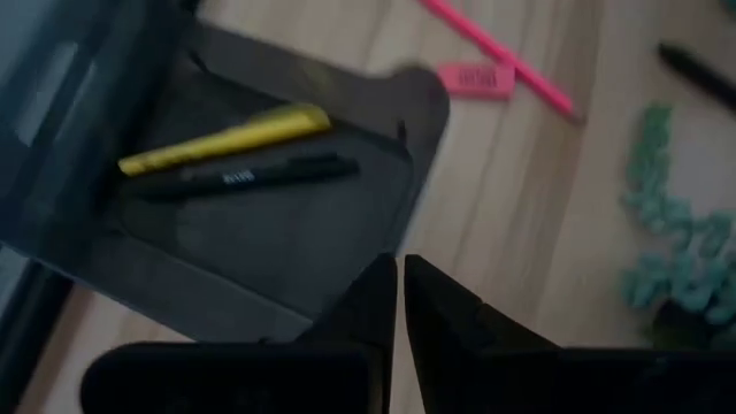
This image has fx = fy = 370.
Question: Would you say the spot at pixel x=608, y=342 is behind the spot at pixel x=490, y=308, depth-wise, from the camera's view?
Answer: yes

